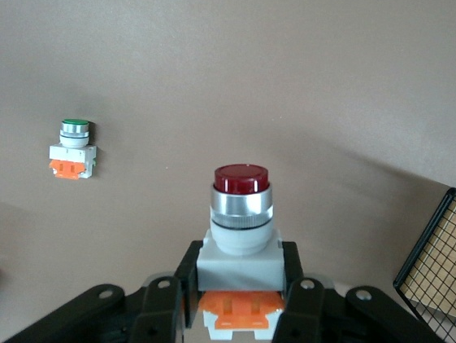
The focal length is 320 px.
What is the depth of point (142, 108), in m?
0.359
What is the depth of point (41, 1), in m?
0.328
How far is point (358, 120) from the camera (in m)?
0.382
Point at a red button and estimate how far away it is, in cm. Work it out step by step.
Pixel: (239, 179)
Endpoints: (214, 179), (267, 179)
Span in the image = 267 - 214 = 53 px
True span ~ 2.2 cm
Distance = focal length * true span / span in the image = 320 * 2.2 / 53 = 13.3 cm
